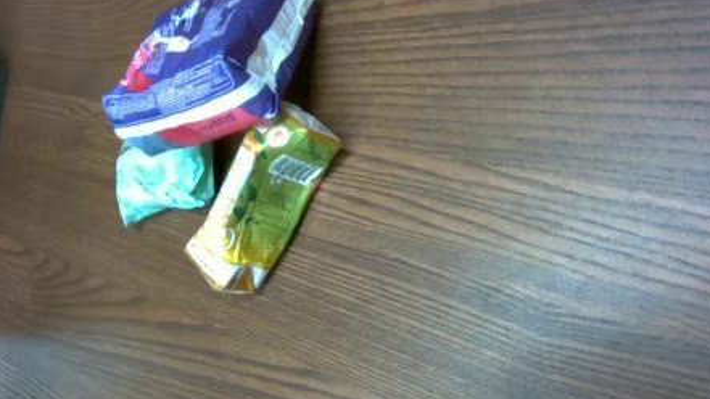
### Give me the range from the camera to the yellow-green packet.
341 mm, roughly.

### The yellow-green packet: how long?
I'd put the yellow-green packet at 134 mm.

